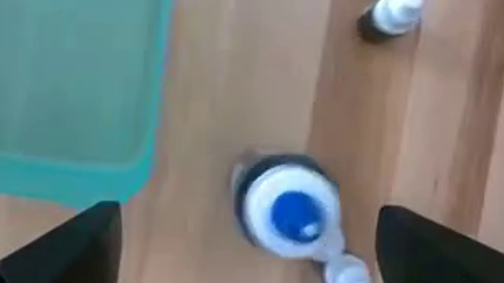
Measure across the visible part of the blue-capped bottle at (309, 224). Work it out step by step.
True size ≈ 2.6 cm
Edge pixels: (257, 245), (340, 213)
Size in the image = √((340 - 257)² + (245 - 213)²) = 89 px
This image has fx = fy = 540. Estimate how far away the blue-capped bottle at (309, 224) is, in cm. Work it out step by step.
Distance = focal length × true size / size in the image = 540 × 2.6 / 89 = 15.8 cm
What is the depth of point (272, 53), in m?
0.256
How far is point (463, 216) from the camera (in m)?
0.257
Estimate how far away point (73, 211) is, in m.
0.259
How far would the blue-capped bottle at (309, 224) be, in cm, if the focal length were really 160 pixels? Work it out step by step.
Distance = focal length × true size / size in the image = 160 × 2.6 / 89 = 4.7 cm
